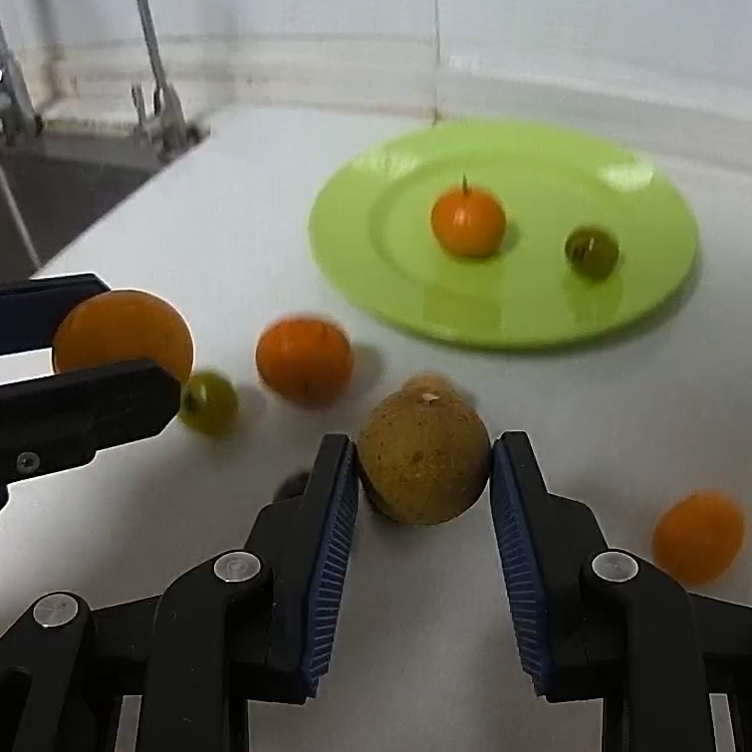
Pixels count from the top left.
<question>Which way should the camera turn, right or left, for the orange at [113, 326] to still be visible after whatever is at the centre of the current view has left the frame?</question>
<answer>left</answer>
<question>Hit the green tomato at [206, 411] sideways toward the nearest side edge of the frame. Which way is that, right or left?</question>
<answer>left</answer>
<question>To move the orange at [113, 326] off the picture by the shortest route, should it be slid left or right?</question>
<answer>left</answer>
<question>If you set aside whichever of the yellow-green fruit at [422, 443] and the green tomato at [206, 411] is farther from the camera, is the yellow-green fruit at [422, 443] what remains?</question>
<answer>yes</answer>
